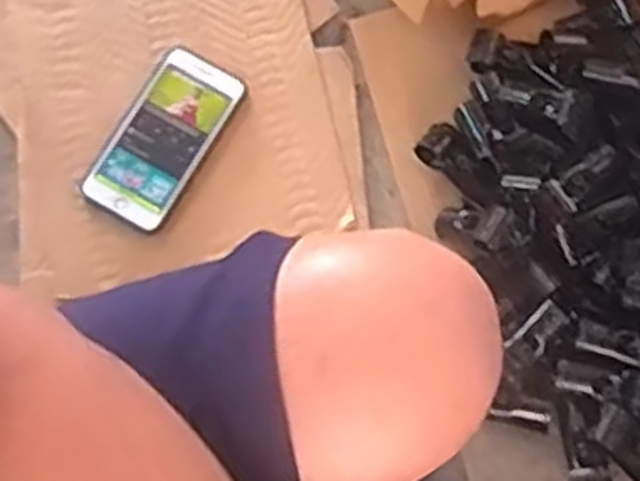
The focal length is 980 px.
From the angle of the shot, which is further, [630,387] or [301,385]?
[630,387]

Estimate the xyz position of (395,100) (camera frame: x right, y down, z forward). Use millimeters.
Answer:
(67, -124, 862)

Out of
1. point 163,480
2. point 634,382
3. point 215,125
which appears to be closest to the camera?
point 163,480

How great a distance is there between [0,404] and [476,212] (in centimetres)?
53.8

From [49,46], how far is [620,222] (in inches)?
20.68

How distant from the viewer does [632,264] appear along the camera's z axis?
0.75 m

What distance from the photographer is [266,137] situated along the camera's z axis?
2.848ft

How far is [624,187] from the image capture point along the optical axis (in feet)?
2.55

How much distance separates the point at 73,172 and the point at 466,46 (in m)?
0.36

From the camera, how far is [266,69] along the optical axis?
877 millimetres

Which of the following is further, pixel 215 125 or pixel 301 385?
pixel 215 125

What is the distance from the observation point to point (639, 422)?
754 millimetres

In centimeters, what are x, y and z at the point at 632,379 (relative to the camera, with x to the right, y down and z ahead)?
(24.2, 10.7, 75.4)

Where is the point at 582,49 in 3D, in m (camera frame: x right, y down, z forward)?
(0.225, -0.164, 0.826)

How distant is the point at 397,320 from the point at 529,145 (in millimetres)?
477

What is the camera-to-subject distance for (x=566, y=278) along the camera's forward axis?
794mm

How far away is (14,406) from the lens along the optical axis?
34.1 centimetres

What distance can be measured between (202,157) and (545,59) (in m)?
0.31

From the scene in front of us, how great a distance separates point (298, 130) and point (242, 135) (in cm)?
5.0

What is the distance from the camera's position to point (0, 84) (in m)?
0.90

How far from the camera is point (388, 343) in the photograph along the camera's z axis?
0.38 meters

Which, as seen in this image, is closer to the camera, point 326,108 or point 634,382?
point 634,382

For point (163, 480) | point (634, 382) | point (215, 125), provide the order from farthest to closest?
1. point (215, 125)
2. point (634, 382)
3. point (163, 480)
